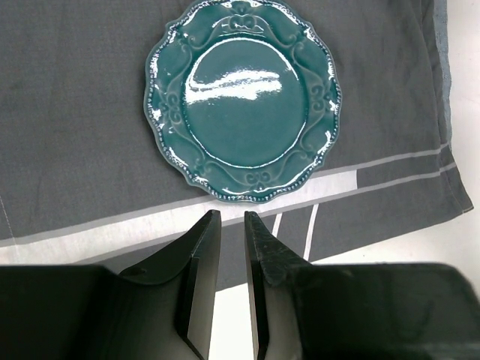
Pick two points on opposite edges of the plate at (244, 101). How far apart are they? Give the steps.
Real span ≈ 20.7 cm
Opposite edges: (144, 101), (340, 101)
Apparent span = 340 − 144 = 196 px
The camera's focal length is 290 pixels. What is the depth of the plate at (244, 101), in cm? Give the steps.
Distance = focal length × real span / apparent span = 290 × 20.7 / 196 = 30.6 cm
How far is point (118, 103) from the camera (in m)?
0.270
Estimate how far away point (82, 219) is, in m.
0.265
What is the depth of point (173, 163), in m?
0.276
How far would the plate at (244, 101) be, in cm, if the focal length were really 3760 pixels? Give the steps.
Distance = focal length × real span / apparent span = 3760 × 20.7 / 196 = 397.1 cm
